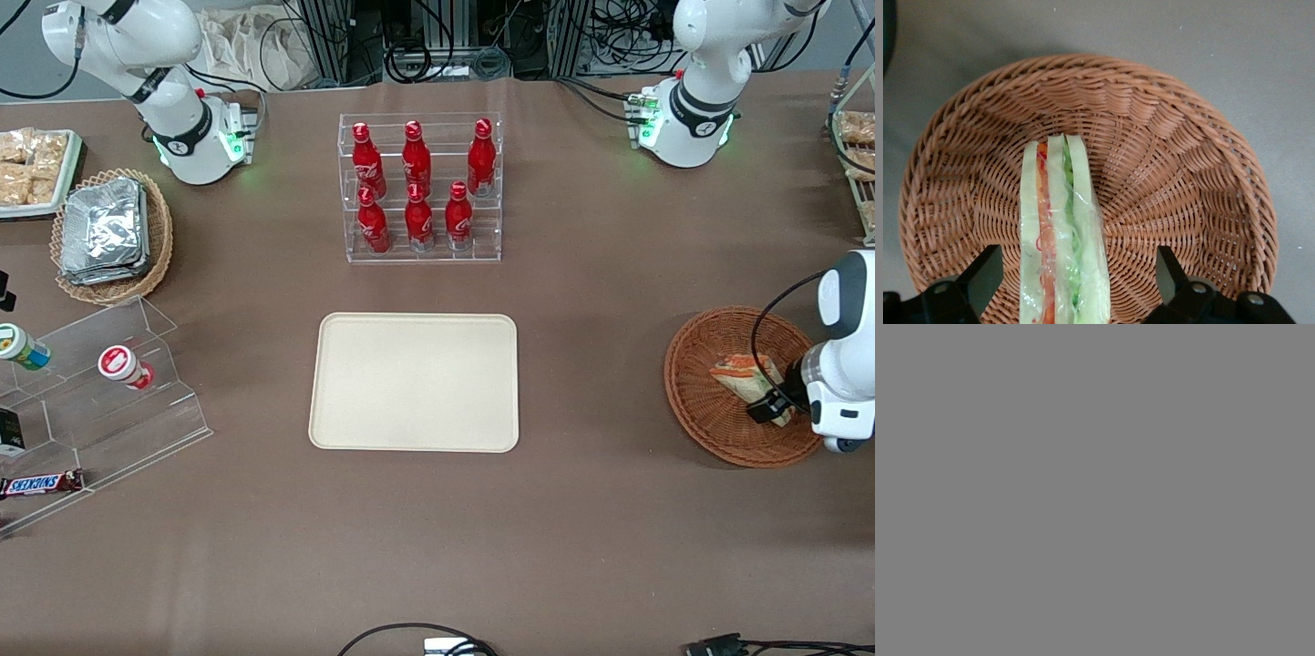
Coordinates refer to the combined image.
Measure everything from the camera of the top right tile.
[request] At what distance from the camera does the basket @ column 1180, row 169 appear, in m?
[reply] 0.219 m
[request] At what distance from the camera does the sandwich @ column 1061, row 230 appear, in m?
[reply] 0.165 m
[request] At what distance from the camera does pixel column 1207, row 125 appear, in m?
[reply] 0.166 m
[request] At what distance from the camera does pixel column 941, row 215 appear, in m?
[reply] 0.229 m
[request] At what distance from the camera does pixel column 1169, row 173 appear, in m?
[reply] 0.219 m
